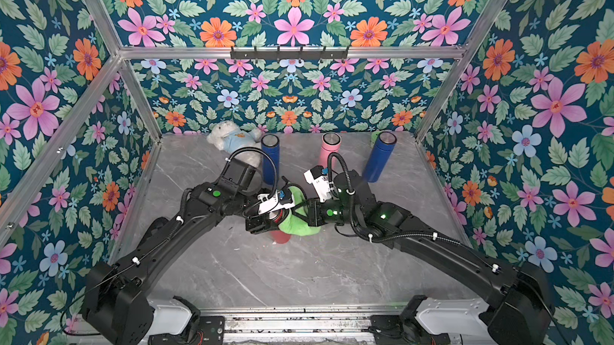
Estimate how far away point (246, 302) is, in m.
0.807
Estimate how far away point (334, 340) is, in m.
0.740
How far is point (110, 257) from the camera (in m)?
0.937
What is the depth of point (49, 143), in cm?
67.1
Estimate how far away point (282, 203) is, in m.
0.661
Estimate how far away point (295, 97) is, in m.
1.119
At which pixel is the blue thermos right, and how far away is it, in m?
(379, 156), 0.965 m
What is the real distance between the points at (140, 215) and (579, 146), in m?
1.250
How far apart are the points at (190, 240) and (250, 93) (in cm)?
72.9
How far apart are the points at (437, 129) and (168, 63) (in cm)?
109.6
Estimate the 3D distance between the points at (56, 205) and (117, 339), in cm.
48.2
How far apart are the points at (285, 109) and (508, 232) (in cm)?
85.1
